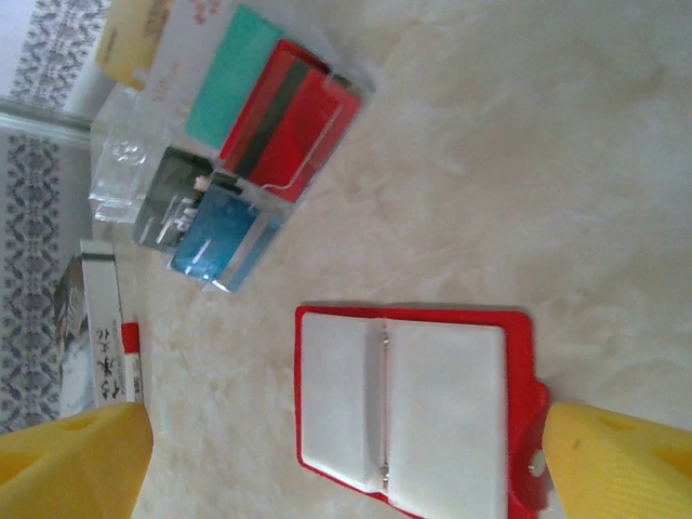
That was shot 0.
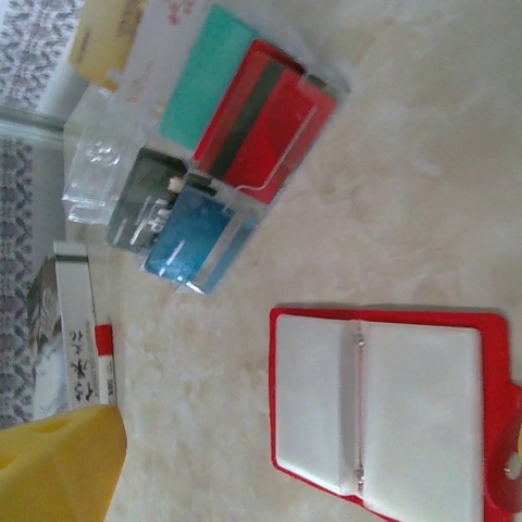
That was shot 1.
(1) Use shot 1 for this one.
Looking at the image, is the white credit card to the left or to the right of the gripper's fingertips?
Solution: Left.
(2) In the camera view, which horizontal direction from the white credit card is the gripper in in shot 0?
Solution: Right.
